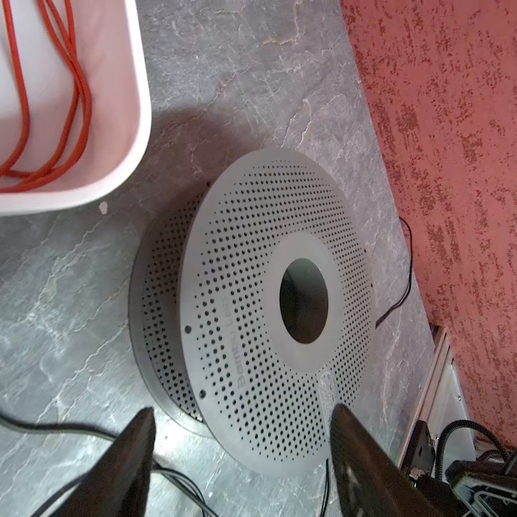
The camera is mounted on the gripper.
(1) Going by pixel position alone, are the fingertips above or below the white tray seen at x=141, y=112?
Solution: In the camera image, the fingertips are below the white tray seen at x=141, y=112.
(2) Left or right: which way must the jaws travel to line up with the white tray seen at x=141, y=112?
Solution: Confirmed: left.
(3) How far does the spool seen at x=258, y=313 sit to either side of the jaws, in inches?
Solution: About 0.4 inches to the right, I think.
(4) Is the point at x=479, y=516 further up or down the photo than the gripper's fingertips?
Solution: The point at x=479, y=516 is further down in the photo.
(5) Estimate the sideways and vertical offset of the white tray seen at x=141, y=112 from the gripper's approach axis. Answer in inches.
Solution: Shift 1.8 inches to the left and 3.3 inches up.
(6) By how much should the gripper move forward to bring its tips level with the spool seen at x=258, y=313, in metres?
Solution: 0.076 metres.
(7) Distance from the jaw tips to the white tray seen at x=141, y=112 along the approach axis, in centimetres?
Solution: 8.5 centimetres.
